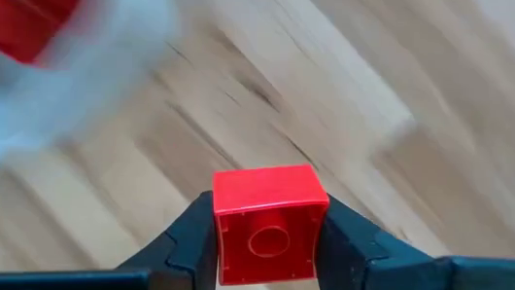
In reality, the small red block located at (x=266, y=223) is 1.1 in wide.
